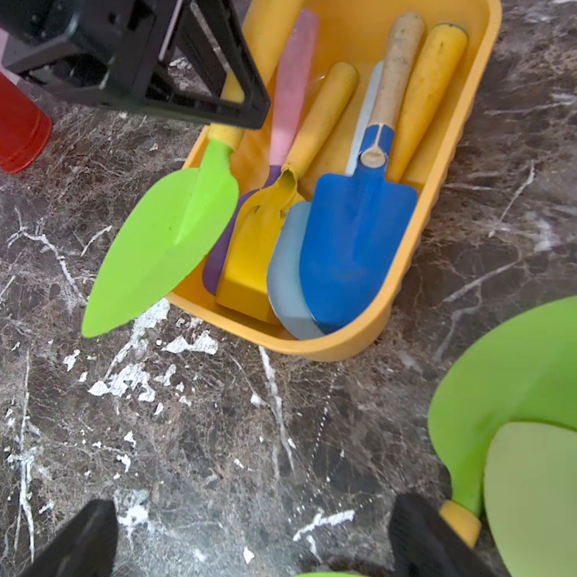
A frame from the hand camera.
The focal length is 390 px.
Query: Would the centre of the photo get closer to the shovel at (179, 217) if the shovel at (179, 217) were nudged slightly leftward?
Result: no
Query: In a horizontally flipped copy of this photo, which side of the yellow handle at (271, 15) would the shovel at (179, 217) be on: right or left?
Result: right
